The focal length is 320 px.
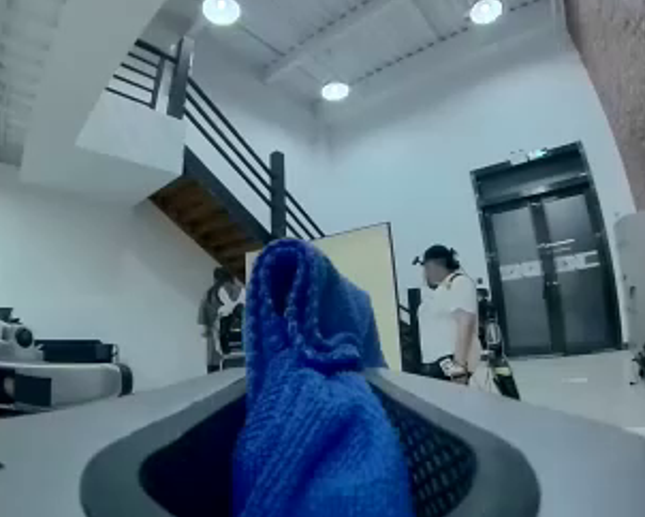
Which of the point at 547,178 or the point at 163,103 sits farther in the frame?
the point at 547,178

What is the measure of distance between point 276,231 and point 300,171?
8.889ft

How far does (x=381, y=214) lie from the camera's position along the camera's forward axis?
20.579ft

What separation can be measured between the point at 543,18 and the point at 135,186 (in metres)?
7.166

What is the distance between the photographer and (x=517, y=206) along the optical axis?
4.913 m

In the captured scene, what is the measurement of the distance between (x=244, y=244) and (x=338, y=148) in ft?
12.428

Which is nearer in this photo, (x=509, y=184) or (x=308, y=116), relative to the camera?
(x=509, y=184)

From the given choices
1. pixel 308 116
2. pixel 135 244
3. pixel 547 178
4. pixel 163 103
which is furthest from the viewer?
pixel 308 116

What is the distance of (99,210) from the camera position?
3469 millimetres

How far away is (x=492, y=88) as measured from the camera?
4.985m

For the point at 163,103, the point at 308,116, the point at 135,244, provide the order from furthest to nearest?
1. the point at 308,116
2. the point at 135,244
3. the point at 163,103

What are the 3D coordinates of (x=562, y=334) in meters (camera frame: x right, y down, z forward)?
(3.731, 1.272, 4.391)

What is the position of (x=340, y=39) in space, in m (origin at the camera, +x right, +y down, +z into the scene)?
(0.363, -4.132, 5.264)

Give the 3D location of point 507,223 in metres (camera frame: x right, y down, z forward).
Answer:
(3.134, -0.538, 5.026)

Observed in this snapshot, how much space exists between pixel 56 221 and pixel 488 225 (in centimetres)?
629.2

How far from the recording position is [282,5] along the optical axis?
14.697ft

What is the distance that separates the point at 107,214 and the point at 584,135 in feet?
23.129

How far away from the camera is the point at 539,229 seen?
4696 mm

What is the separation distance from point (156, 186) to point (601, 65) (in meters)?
6.075

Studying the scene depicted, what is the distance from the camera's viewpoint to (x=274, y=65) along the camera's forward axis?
5858 mm

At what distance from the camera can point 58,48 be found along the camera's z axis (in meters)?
1.228

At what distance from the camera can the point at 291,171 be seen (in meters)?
6.234

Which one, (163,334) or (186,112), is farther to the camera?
(163,334)
